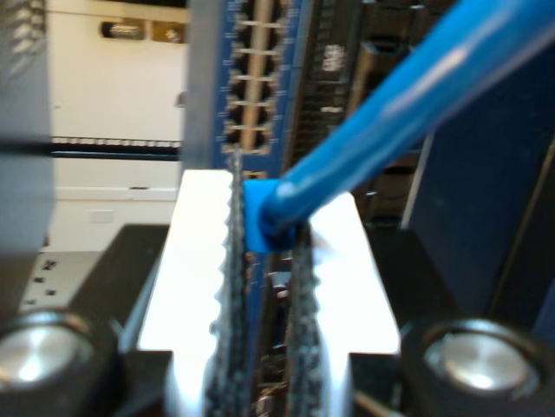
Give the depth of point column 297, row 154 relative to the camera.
0.333 m

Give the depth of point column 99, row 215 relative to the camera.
3.320 m

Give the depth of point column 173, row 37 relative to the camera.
2.948 m

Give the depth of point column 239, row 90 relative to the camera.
0.309 m

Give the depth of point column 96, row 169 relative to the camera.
3.227 m

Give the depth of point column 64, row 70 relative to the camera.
2.734 m

